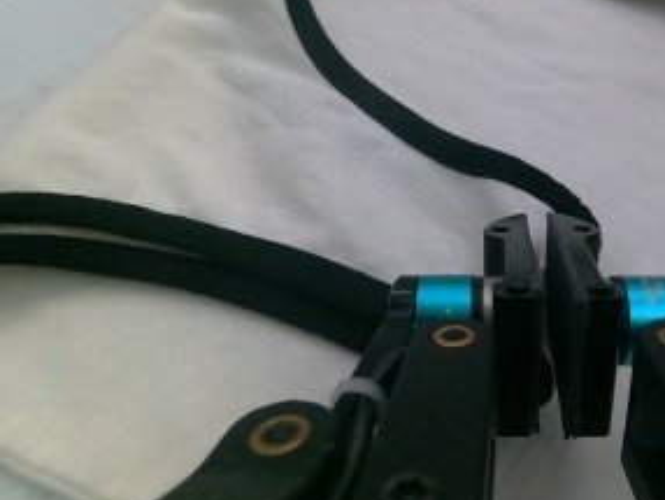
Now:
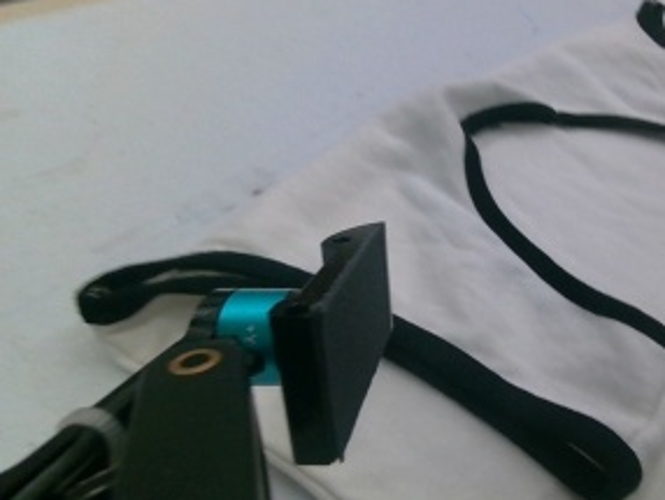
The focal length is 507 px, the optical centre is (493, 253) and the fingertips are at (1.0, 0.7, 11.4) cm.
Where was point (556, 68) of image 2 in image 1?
out of view
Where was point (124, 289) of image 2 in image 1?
out of view
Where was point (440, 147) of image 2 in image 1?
[257, 8]
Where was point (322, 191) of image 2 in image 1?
[109, 94]
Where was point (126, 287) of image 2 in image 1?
out of view
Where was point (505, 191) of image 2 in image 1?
[350, 38]
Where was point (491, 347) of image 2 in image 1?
[351, 241]
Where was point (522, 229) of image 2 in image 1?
[376, 81]
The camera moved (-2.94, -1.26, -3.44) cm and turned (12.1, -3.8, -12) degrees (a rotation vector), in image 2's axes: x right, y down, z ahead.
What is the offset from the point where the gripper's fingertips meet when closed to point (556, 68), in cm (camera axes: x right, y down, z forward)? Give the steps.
Match in image 1: out of view, so can't triangulate
Depth by eye ≈ 30.2 cm
Right of the camera = (x − centre x) × depth / focal length = (556 − 493) × 30.2 / 507 = 3.8 cm
Down from the camera = (y − centre y) × depth / focal length = (68 − 253) × 30.2 / 507 = -11.0 cm
Offset = (right, down, depth) − fingertips = (3.8, -11.0, 30.2) − (1.0, 0.7, 11.4) = (2.8, -11.7, 18.8) cm
Between the fingers? no
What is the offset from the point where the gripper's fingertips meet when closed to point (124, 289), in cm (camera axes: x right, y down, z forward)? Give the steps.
Match in image 1: out of view, so can't triangulate
Depth by eye ≈ 15.8 cm
Right of the camera = (x − centre x) × depth / focal length = (124 − 493) × 15.8 / 507 = -11.5 cm
Down from the camera = (y − centre y) × depth / focal length = (289 − 253) × 15.8 / 507 = 1.1 cm
Offset = (right, down, depth) − fingertips = (-11.5, 1.1, 15.8) − (1.0, 0.7, 11.4) = (-12.5, 0.4, 4.4) cm
Between the fingers? no
